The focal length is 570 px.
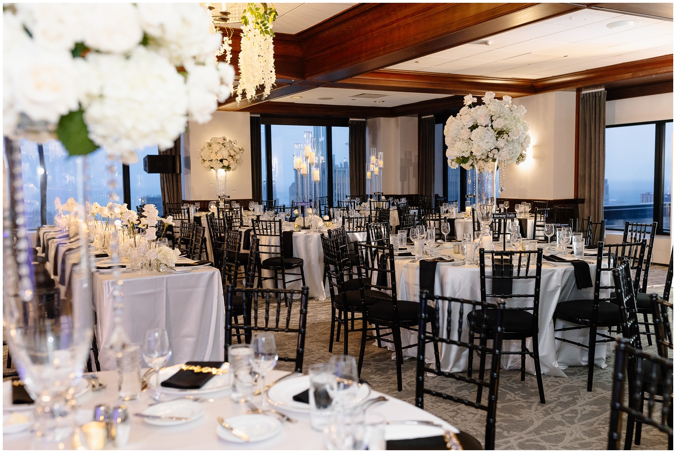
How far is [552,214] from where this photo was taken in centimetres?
1111

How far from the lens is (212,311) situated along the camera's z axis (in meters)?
4.37

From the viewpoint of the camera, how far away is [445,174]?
50.7ft

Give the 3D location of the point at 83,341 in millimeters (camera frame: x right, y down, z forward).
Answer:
(-592, 268, 1325)

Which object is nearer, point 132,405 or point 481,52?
point 132,405

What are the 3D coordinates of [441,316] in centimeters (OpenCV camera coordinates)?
(75, 65, 415)

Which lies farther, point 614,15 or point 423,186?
point 423,186

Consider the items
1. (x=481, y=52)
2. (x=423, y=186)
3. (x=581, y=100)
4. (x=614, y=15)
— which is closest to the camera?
(x=614, y=15)

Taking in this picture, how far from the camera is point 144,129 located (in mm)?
1165

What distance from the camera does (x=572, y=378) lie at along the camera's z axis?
444cm

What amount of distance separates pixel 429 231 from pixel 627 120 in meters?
7.87

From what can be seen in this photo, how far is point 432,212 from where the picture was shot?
13.0 meters

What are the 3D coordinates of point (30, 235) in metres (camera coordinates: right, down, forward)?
(-0.66, 0.02, 1.22)

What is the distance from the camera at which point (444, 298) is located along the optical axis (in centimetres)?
246

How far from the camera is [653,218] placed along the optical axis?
10703 mm

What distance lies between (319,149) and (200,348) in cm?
1228

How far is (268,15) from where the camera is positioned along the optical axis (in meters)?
4.53

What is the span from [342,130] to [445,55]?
787 cm

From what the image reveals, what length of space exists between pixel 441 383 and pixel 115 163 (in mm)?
3625

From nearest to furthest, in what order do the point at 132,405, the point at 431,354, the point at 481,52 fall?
1. the point at 132,405
2. the point at 431,354
3. the point at 481,52

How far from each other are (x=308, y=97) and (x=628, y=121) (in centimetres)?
682

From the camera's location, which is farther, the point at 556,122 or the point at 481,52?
the point at 556,122

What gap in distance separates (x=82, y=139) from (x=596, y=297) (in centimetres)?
389
